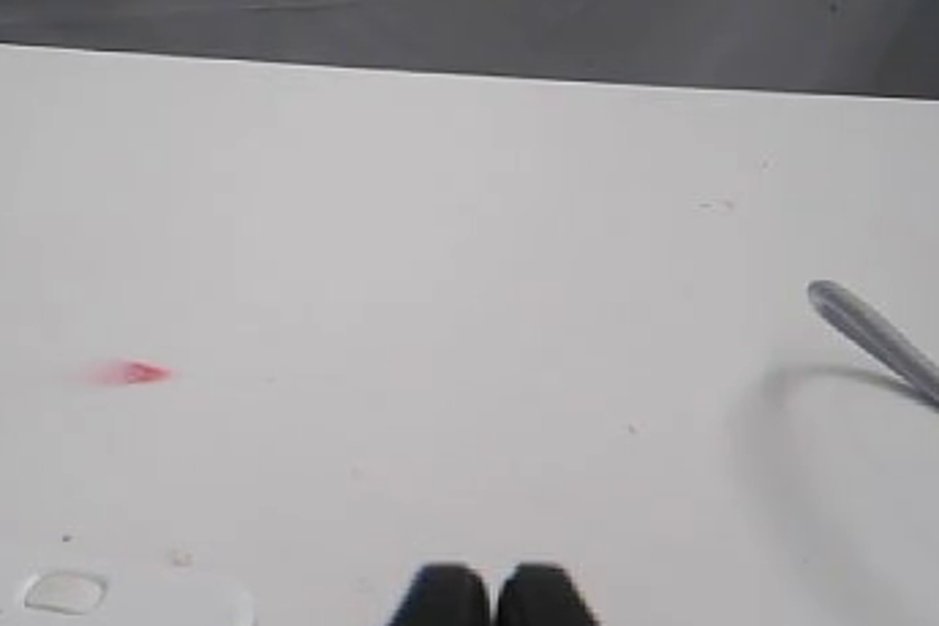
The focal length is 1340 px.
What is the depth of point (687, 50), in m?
1.24
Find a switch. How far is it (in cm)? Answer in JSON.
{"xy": [74, 594], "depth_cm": 33.7}
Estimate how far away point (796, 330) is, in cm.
49.7
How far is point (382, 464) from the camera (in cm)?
43.1
